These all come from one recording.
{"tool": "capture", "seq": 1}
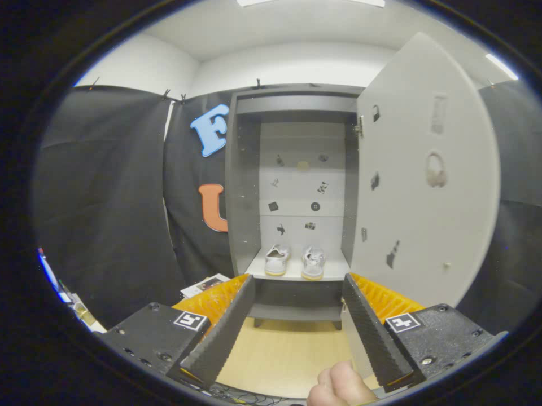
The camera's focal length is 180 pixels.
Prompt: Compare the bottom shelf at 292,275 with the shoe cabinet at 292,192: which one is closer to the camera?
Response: bottom shelf

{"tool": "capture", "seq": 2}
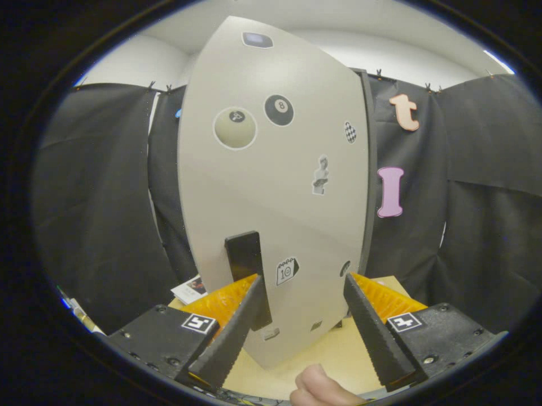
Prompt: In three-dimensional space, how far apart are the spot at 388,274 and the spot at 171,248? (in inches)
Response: 55.9

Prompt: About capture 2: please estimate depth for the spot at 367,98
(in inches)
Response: 12.9

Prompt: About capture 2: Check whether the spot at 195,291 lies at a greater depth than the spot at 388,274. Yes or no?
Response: no

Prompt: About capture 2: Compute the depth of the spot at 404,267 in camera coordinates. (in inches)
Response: 34.9

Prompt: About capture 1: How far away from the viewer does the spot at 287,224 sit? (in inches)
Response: 30.5

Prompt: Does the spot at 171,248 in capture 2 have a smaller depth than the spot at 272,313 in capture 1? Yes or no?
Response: no

